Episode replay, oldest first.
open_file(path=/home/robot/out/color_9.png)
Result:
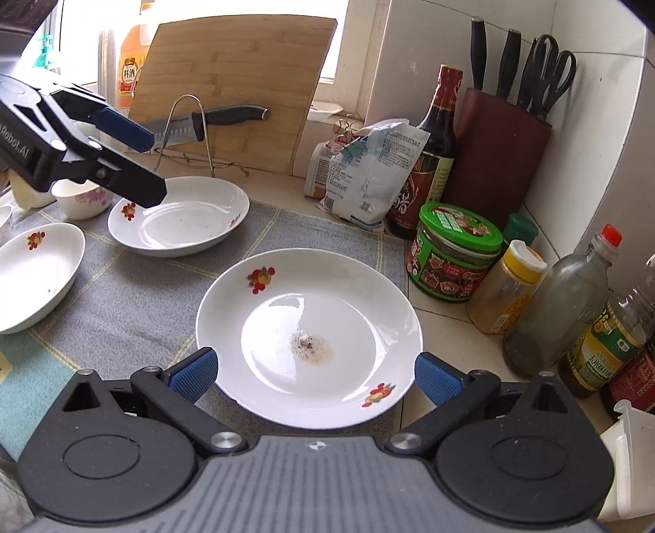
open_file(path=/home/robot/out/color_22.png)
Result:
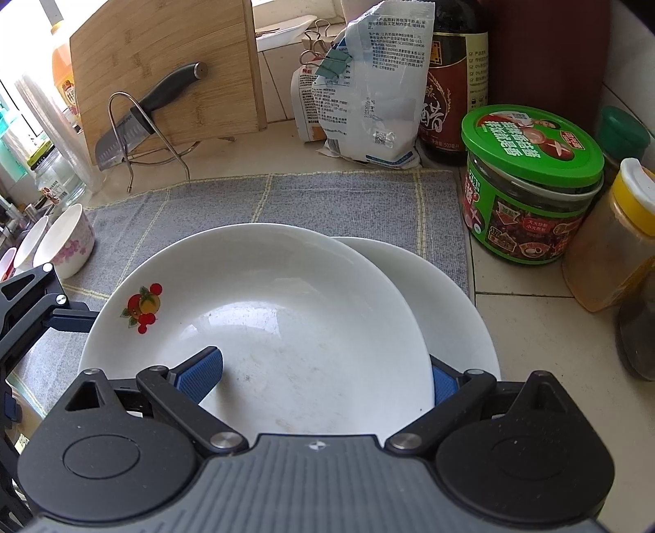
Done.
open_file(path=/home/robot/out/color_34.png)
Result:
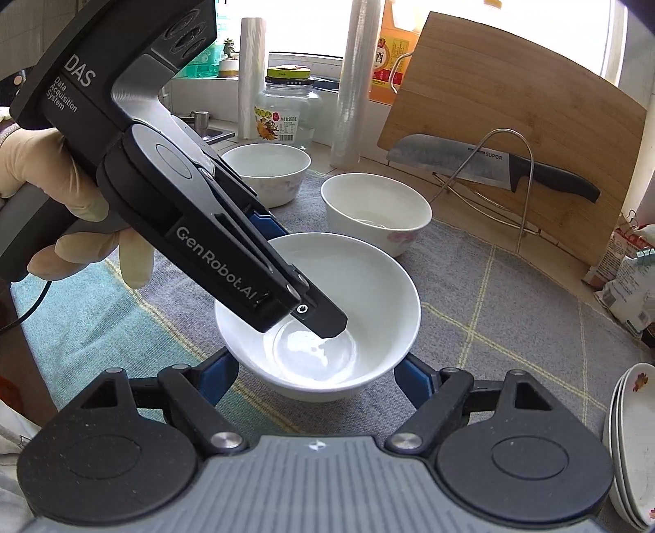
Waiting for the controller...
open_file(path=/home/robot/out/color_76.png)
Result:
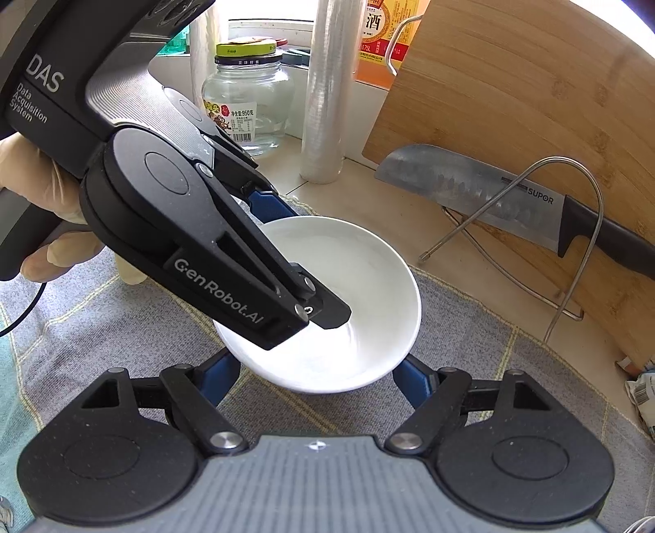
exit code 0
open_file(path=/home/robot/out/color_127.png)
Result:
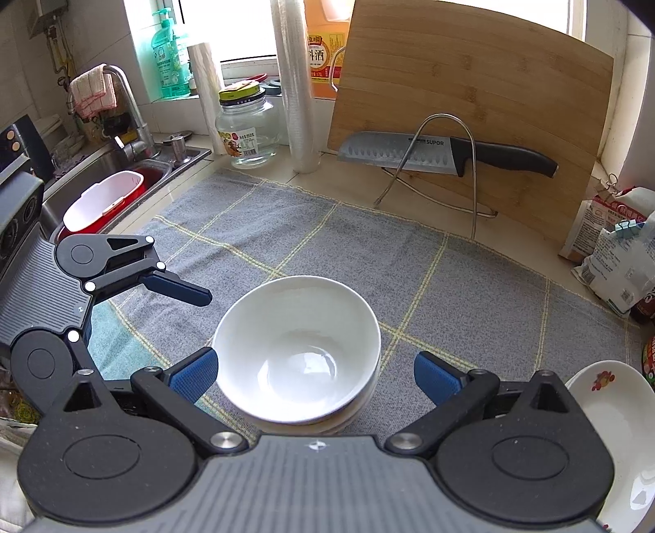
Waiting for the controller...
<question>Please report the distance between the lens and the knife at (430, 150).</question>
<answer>330 mm.</answer>
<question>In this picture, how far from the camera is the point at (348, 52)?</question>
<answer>341 mm.</answer>
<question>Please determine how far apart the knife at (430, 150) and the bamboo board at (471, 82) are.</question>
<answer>105 mm.</answer>
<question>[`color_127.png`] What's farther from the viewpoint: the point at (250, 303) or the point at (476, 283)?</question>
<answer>The point at (476, 283).</answer>
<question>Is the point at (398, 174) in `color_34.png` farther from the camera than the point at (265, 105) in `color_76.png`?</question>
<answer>Yes.</answer>
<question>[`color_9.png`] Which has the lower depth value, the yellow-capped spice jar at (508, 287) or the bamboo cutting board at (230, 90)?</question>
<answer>The yellow-capped spice jar.</answer>
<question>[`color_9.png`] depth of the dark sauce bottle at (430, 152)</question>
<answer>330 mm.</answer>
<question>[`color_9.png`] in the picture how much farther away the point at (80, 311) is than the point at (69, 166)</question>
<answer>148 mm.</answer>
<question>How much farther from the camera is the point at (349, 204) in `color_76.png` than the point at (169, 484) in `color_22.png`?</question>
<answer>278 mm.</answer>
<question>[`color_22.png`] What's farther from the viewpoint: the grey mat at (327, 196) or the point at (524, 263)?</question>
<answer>The grey mat at (327, 196).</answer>
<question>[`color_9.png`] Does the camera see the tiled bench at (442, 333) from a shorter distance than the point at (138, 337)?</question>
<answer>No.</answer>
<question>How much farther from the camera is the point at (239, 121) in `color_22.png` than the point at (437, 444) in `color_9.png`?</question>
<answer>208 mm.</answer>
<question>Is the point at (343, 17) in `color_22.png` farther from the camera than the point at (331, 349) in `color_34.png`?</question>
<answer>Yes.</answer>
